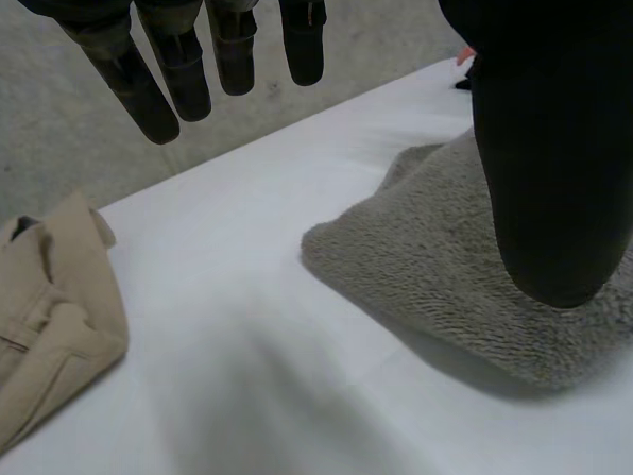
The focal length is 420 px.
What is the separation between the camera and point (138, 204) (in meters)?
0.598

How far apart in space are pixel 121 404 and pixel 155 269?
16.5 centimetres

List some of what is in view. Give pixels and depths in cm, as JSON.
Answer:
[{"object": "towel", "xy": [452, 274], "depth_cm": 24.0}]

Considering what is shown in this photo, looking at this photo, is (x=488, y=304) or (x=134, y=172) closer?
(x=488, y=304)

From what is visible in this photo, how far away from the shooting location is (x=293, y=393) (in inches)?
9.70

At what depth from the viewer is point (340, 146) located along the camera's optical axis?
23.12 inches

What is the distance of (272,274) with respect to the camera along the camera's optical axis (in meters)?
0.355

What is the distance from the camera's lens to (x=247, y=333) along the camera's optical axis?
0.989 feet

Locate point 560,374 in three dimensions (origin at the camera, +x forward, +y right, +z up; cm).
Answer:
(19.2, 11.3, -6.4)

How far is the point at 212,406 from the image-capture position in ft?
0.828

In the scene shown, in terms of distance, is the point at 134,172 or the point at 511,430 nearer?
the point at 511,430

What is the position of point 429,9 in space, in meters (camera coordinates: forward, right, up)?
(0.867, 0.237, 0.479)

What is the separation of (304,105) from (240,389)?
620 millimetres

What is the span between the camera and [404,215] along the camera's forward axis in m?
0.285

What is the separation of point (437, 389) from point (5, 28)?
63.9 cm

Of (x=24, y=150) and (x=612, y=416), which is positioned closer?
(x=612, y=416)

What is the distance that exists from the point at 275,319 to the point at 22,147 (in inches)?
19.10

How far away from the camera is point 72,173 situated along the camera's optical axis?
60.4cm
